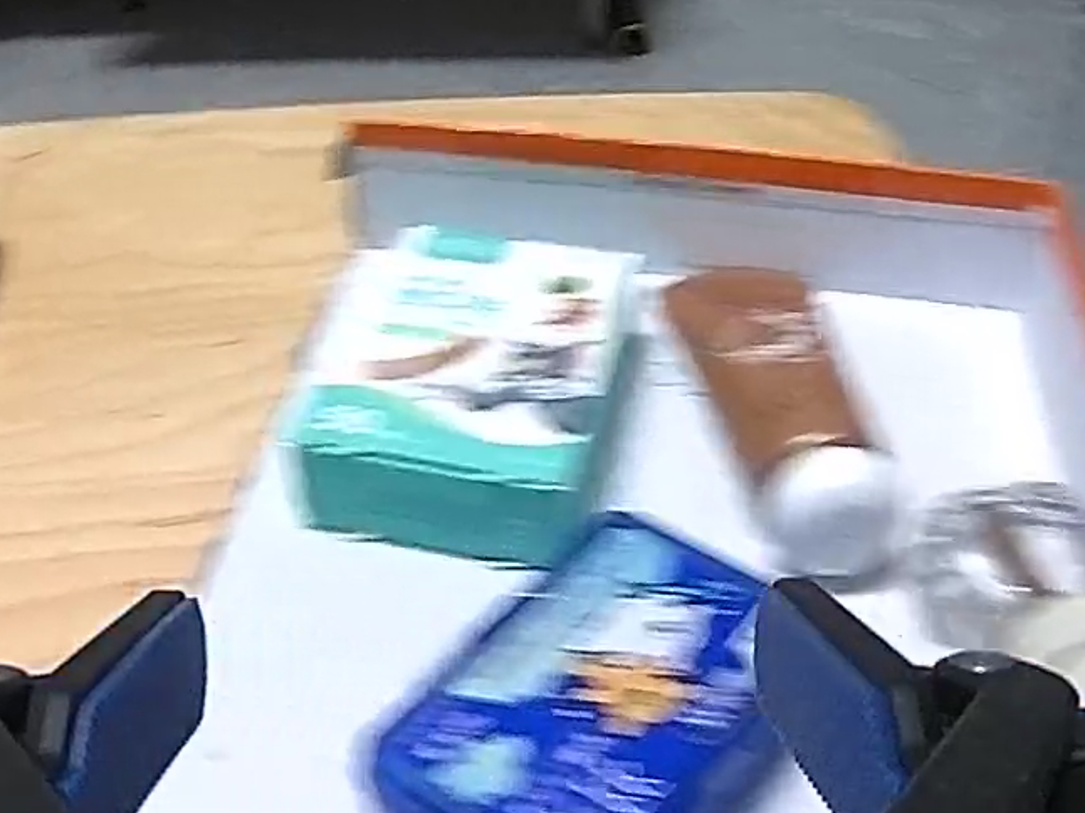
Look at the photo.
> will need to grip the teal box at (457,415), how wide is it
roughly 0.075 meters
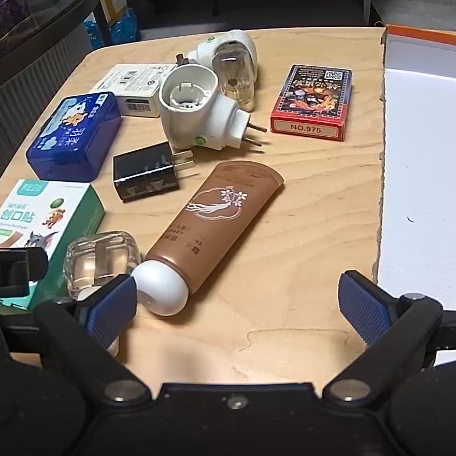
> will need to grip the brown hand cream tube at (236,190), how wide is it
roughly 0.036 meters
